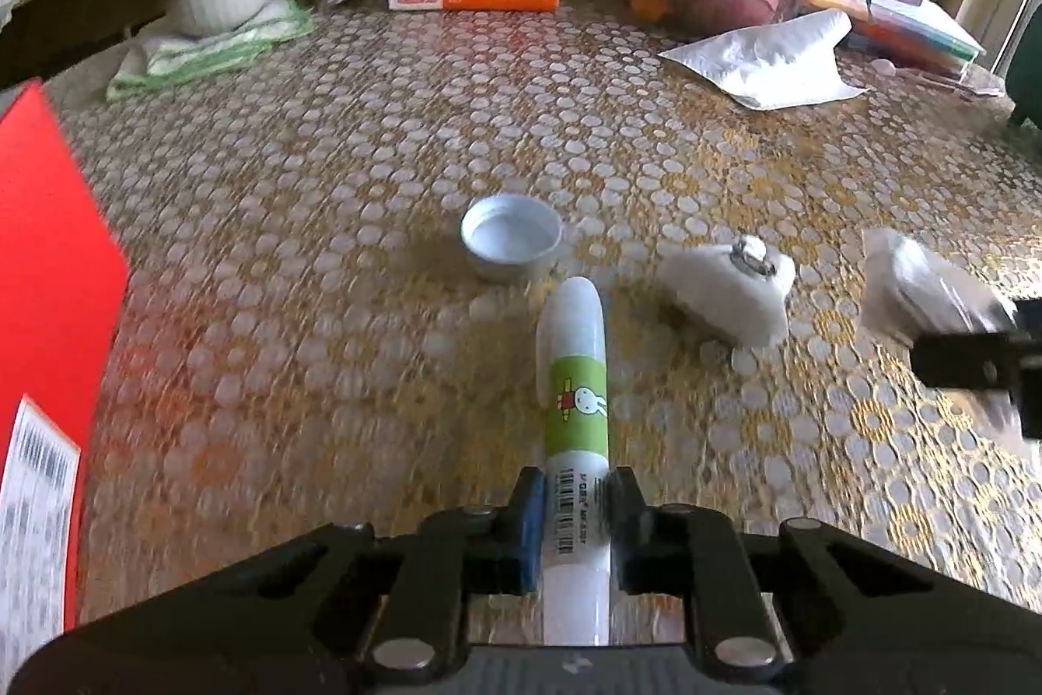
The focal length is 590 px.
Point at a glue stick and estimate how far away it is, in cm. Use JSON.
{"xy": [570, 338], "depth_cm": 18.1}
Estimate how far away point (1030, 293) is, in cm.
27.3
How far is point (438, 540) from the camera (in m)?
0.086
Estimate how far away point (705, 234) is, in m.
0.260
